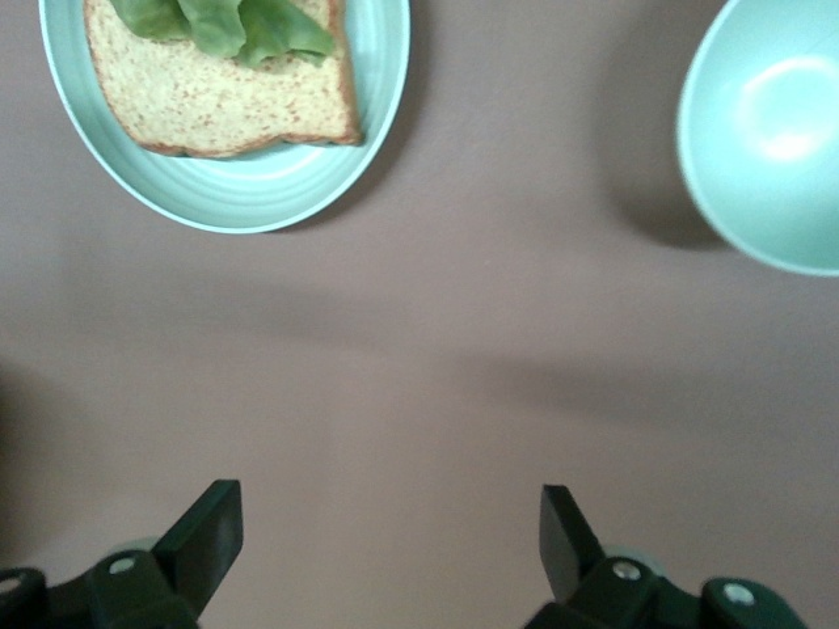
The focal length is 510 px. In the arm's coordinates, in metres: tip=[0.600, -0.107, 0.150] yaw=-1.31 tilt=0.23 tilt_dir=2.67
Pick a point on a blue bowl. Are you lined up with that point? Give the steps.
Blue bowl: pixel (758, 105)
Going straight down, the gripper lands at: (445, 357)
Gap right in the picture: about 0.151 m
Gap up in the picture: about 0.138 m
Picture right, in the arm's axes = (cos(yaw), sin(yaw)) = (cos(-1.31), sin(-1.31)) = (0.258, -0.966)
Picture up, in the arm's axes = (-sin(yaw), cos(yaw)) = (0.966, 0.258)
Move = gap right * picture right + gap up * picture up = 0.151 * (0.258, -0.966) + 0.138 * (0.966, 0.258) = (0.172, -0.110) m
Goal = tip + move = (0.600, -0.107) + (0.172, -0.110) = (0.772, -0.217) m
Length of the move = sqrt(0.172^2 + (-0.110)^2) = 0.204 m
Lined up (within 0.02 m)? 0.204 >= 0.02, so no
